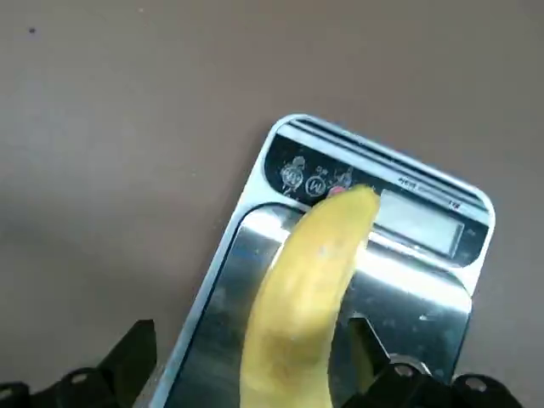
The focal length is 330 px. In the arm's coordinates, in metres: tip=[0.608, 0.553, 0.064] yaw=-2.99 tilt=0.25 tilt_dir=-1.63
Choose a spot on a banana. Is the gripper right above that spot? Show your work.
Banana: pixel (308, 293)
Going straight down, the gripper lands at: (255, 320)
Gap right in the image: about 0.023 m
Gap up in the image: about 0.014 m
Image right, in the arm's axes = (cos(yaw), sin(yaw)) = (cos(-2.99), sin(-2.99)) = (-0.989, -0.151)
Image up, in the arm's axes = (-sin(yaw), cos(yaw)) = (0.151, -0.989)
Move = gap right * image right + gap up * image up = 0.023 * (-0.989, -0.151) + 0.014 * (0.151, -0.989) = (-0.021, -0.017) m
New position = tip + move = (0.608, 0.553) + (-0.021, -0.017) = (0.587, 0.536) m
Distance to move = sqrt((-0.021)^2 + (-0.017)^2) = 0.027 m
Lined up (within 0.02 m)? 0.027 >= 0.02, so no
